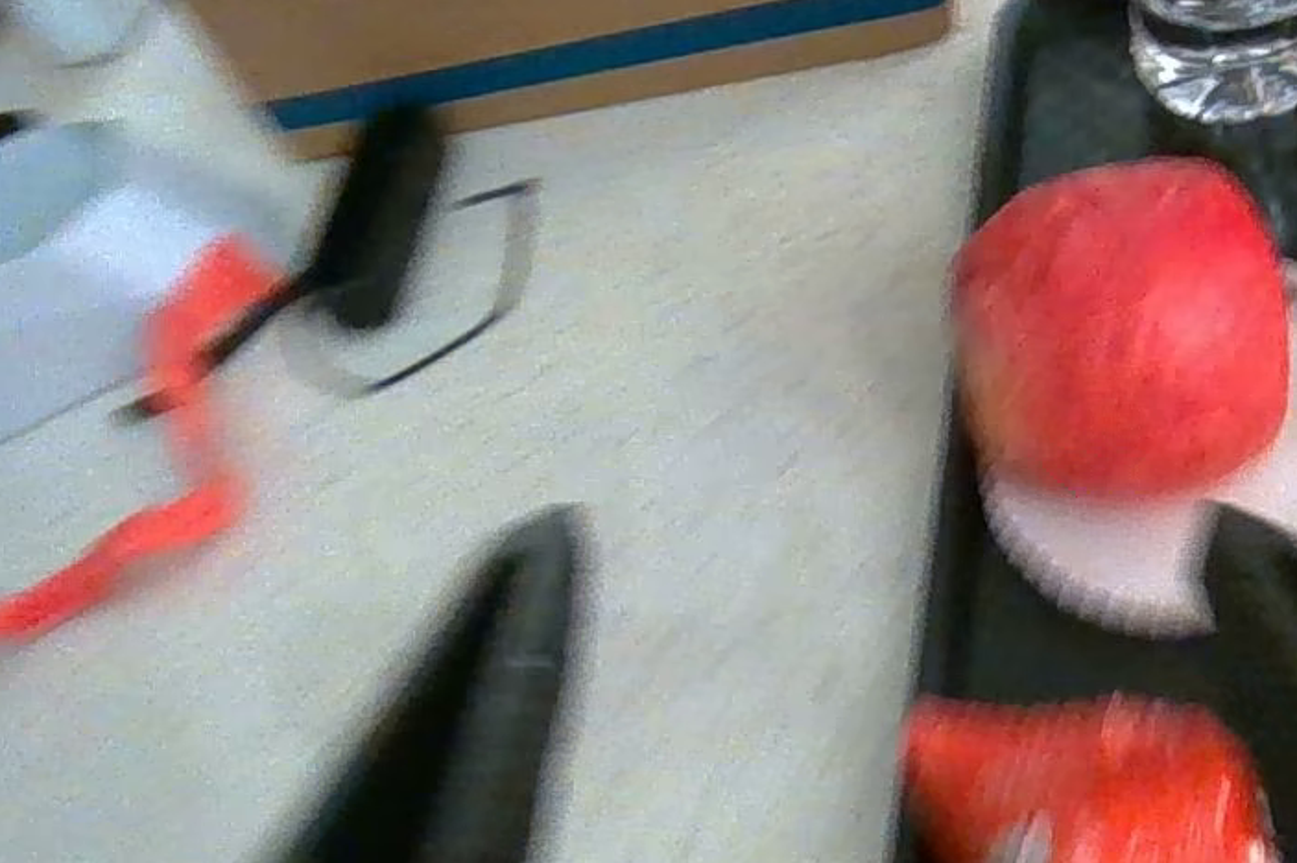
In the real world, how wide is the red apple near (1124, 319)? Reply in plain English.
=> Around 0.070 metres across.
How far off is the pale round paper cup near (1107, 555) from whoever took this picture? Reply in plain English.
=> Its depth is about 0.286 metres.
